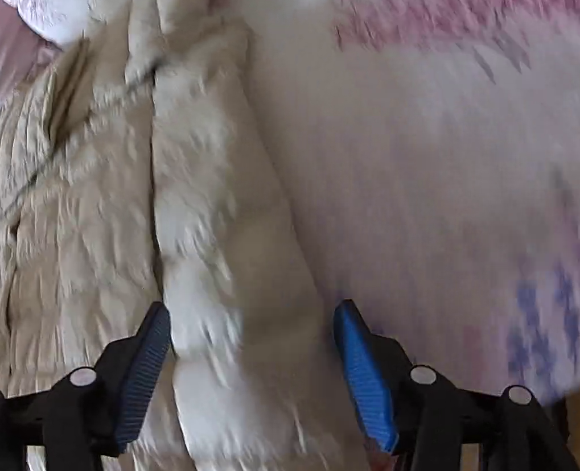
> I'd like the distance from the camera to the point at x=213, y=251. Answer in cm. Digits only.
14.8
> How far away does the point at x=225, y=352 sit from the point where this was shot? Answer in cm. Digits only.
12.8
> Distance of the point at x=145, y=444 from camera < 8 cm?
No
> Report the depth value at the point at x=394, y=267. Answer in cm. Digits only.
13.3
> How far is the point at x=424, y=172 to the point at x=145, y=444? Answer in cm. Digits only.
17.6
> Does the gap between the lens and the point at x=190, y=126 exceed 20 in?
No
